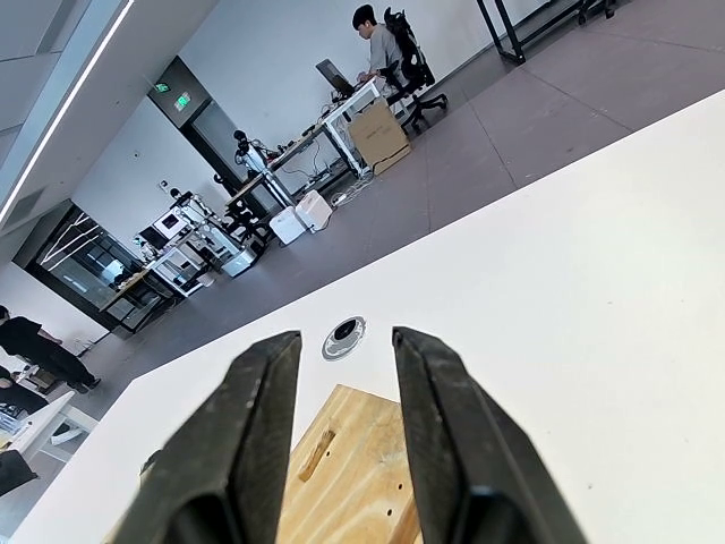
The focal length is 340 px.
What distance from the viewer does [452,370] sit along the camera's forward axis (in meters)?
0.070

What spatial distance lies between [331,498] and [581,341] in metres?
0.160

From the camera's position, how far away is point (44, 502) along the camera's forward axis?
0.595m

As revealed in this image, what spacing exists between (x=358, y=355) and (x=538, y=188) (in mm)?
223

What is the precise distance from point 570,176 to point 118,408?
2.742ft

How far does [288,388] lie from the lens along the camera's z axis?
0.083 metres

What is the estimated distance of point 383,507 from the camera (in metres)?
0.152

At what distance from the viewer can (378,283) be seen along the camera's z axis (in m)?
0.378

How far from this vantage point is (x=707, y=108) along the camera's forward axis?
250 mm

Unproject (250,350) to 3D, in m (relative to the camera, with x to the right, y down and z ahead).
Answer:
(-0.024, 0.011, 0.078)

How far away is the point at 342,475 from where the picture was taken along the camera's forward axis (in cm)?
17.8

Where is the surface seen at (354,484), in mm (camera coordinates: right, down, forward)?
(-1, 89, 170)

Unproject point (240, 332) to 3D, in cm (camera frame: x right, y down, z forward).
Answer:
(-18.6, 4.8, 55.5)

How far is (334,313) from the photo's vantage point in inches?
15.61

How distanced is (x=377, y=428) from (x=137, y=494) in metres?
0.146

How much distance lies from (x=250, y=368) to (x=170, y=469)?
22 mm

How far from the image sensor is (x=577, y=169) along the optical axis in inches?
11.70

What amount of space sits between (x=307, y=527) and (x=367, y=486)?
0.121ft
